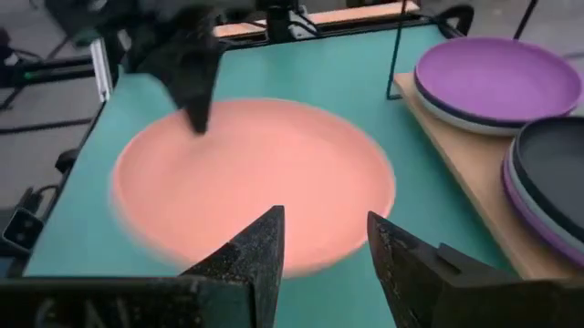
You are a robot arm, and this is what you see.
For a straight-on approach to the purple plate at column 497, row 82, shift the end effector 10 inches to the right and 1 inch up.
The remaining forward travel before the fingers are even with the purple plate at column 497, row 82 is 12 inches.
In the gripper's forward direction, the gap from the tips to the black plate at column 557, row 173 measures 6 inches.
Relative to the gripper, the black plate at column 557, row 173 is on the right.
